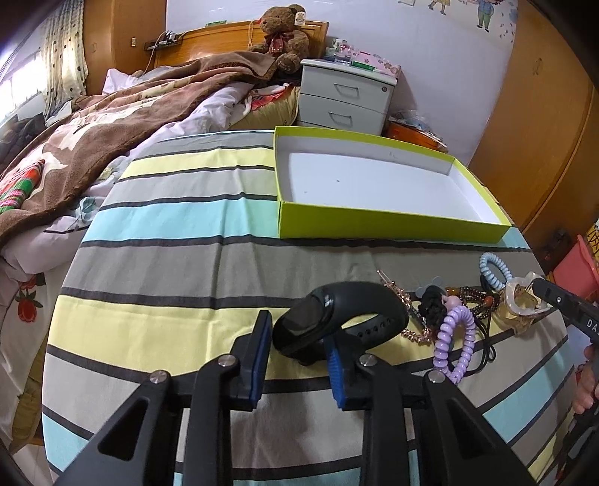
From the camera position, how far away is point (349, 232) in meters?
0.174

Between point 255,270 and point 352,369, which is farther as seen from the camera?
point 255,270

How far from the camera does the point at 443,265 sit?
0.583 ft

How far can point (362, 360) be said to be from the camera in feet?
0.252

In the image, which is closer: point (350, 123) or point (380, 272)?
point (380, 272)

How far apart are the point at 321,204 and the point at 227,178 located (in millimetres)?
99

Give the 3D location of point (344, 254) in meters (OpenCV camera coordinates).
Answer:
(0.036, -0.002, 0.172)

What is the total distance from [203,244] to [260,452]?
14.5 centimetres

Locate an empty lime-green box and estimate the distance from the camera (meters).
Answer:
(393,220), 0.165 meters

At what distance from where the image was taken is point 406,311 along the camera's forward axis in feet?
0.291

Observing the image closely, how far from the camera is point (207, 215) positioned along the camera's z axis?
18.3 centimetres

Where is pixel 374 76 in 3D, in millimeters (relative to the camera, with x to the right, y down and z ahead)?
(312, -724, 671)

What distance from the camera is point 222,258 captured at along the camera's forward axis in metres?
0.158

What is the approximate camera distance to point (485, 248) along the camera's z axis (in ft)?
0.667

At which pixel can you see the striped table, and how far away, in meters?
[187, 261], 0.153 meters

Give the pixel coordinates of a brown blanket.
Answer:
(112, 131)

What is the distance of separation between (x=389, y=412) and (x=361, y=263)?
0.416ft

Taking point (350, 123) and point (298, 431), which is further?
point (350, 123)

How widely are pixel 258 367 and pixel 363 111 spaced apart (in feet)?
3.379

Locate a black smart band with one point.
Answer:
(337,317)

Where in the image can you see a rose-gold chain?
[414, 336]

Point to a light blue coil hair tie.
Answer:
(494,269)

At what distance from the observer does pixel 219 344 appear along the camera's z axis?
0.122 meters
